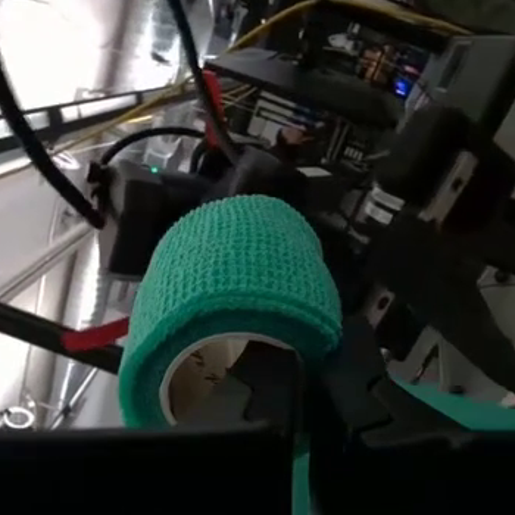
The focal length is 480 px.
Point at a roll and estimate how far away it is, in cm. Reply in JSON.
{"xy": [237, 284], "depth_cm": 8.9}
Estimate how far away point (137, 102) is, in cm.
313.2
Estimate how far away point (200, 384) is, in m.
0.093
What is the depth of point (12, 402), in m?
4.402
